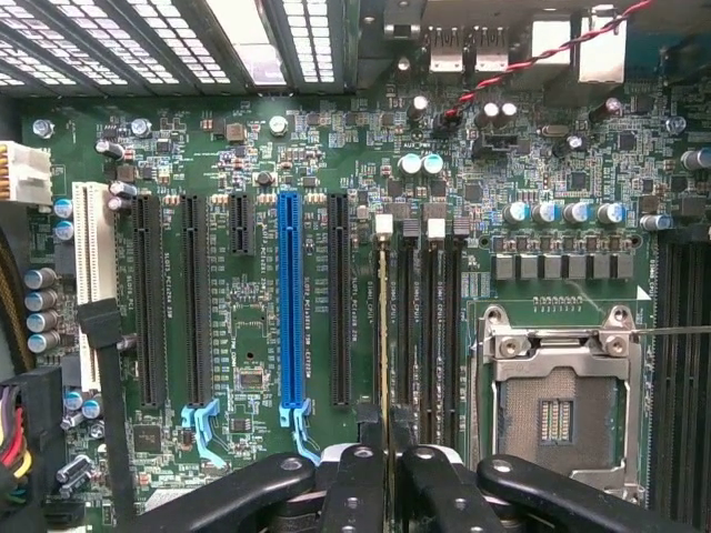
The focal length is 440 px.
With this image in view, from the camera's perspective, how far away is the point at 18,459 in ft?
0.495

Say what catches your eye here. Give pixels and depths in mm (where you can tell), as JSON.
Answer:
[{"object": "white latch", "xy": [383, 224], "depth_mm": 171}, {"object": "silver processor socket", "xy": [554, 406], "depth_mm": 193}, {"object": "green motherboard", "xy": [256, 167], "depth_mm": 188}, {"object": "ram", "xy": [383, 333]}]

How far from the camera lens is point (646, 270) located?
19.1 centimetres

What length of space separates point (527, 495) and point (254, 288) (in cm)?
13.3

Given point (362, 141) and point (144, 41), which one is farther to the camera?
point (362, 141)

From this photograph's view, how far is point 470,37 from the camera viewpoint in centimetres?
17.1

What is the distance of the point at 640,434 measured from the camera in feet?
0.642

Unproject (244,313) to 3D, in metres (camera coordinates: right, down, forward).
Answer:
(-0.048, 0.018, 0.192)

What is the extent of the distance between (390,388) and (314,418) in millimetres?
37

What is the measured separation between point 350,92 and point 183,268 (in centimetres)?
10.3

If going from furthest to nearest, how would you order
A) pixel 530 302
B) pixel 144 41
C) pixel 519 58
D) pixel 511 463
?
pixel 530 302 > pixel 519 58 > pixel 144 41 > pixel 511 463

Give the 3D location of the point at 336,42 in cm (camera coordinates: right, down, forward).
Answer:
(-0.6, -7.4, 14.0)

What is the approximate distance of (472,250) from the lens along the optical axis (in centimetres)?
19.1

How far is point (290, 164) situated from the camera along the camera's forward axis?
0.187 metres

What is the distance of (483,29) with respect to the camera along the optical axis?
0.551 feet

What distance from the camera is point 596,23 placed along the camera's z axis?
156mm

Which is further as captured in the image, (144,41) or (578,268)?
(578,268)

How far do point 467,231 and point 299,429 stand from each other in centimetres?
10.6
